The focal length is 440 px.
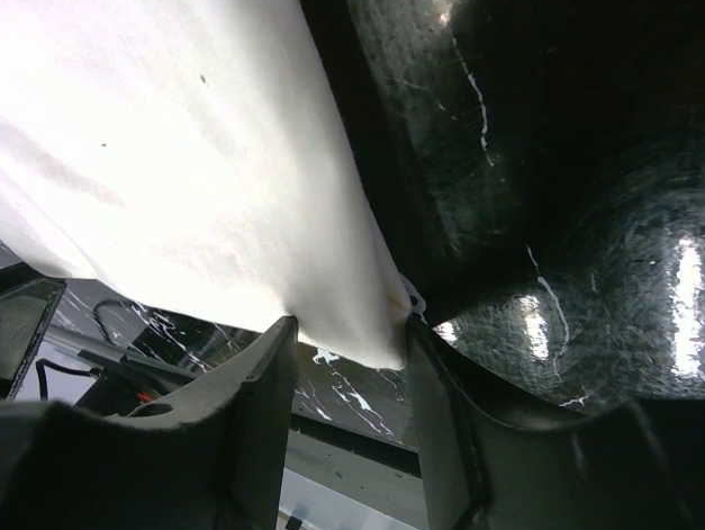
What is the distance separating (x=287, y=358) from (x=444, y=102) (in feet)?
0.265

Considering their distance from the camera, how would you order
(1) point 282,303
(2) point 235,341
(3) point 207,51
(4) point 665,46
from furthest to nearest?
1. (2) point 235,341
2. (1) point 282,303
3. (3) point 207,51
4. (4) point 665,46

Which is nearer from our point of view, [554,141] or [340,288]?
[554,141]

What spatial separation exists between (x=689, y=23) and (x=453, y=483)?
80 millimetres

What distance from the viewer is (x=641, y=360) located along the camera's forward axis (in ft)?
0.359

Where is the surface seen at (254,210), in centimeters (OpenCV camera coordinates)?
(-2.7, -1.5, 12.3)

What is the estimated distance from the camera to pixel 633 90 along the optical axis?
6.9cm

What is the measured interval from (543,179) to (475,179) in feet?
0.046

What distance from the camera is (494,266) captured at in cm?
11.1

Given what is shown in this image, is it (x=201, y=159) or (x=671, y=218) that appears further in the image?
(x=201, y=159)

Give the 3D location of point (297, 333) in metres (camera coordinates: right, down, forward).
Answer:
(-0.020, 0.024, 0.156)

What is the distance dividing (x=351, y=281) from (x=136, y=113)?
0.241 feet

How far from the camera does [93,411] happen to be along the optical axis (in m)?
0.498

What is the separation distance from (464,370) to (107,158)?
128 millimetres

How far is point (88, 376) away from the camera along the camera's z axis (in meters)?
0.579

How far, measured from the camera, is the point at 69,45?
0.363 ft

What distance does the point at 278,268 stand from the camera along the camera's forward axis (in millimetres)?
136

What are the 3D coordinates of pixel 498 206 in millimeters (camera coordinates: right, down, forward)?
(32, -13, 97)

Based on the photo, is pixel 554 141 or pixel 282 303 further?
pixel 282 303

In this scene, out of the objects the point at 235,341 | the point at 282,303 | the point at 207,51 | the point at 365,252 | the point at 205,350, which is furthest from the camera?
the point at 205,350

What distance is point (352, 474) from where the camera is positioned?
33.7 centimetres

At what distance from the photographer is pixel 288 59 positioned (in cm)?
8.3

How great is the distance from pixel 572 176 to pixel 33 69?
0.145 metres
